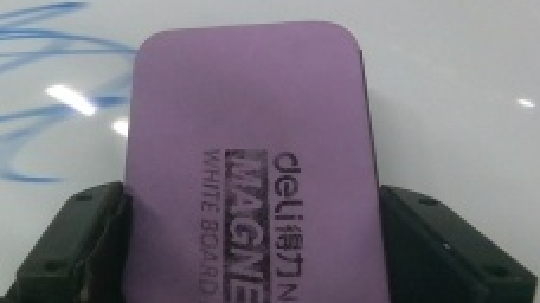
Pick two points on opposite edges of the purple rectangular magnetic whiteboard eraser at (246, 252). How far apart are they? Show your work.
Real size ≈ 4.1 cm
Edges: (131, 252), (382, 252)
Apparent size = 382 − 131 = 251 px
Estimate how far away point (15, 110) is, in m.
0.145
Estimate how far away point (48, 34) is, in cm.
15.5
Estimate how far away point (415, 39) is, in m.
0.150
